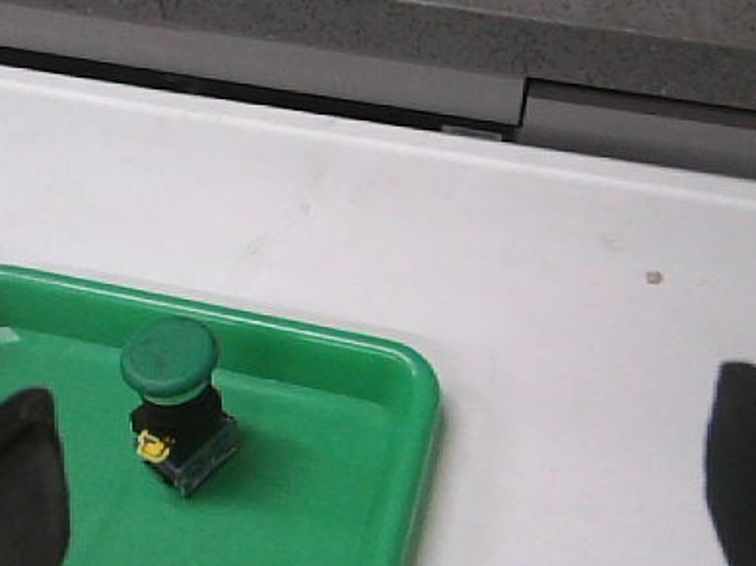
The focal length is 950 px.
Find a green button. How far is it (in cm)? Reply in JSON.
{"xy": [171, 354], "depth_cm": 38.2}
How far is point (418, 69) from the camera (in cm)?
59.1
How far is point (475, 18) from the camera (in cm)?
53.7
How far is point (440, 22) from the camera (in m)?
0.544
